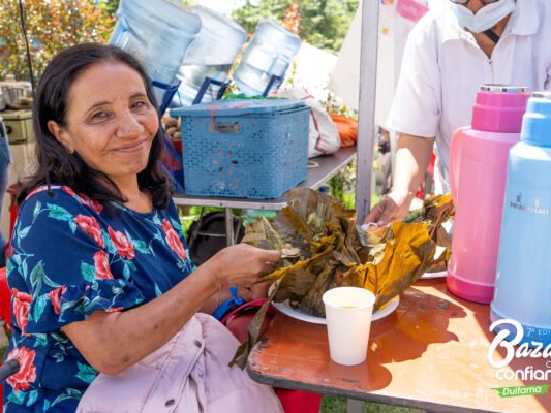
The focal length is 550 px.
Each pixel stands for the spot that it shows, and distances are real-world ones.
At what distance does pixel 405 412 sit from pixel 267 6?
1821 cm

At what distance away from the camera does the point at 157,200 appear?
5.82ft

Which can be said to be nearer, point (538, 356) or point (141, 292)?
point (538, 356)

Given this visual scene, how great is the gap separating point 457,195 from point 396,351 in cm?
40

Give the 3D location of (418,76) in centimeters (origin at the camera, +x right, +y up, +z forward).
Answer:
(56, 51, 217)

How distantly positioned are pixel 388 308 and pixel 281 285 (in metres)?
0.25

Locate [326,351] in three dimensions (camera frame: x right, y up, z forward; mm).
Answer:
(103, -295, 1125)

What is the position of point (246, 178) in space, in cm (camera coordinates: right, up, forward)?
(-14, 14, 274)

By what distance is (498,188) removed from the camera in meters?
1.18

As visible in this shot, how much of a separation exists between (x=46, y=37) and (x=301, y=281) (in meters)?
7.02

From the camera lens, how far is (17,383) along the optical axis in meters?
1.43

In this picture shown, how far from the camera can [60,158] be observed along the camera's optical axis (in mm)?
1469

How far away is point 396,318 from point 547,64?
1.30 m

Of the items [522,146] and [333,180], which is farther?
[333,180]

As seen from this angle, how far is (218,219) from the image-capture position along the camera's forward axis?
165 inches

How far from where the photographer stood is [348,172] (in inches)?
258

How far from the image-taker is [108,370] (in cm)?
125

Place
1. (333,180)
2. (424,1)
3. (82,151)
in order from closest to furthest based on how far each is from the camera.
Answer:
(82,151) → (424,1) → (333,180)

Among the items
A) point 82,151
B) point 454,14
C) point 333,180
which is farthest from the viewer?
point 333,180

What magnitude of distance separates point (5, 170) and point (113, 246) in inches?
83.5

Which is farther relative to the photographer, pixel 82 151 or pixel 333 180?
pixel 333 180

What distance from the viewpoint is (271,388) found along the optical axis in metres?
1.38

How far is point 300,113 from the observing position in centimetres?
305
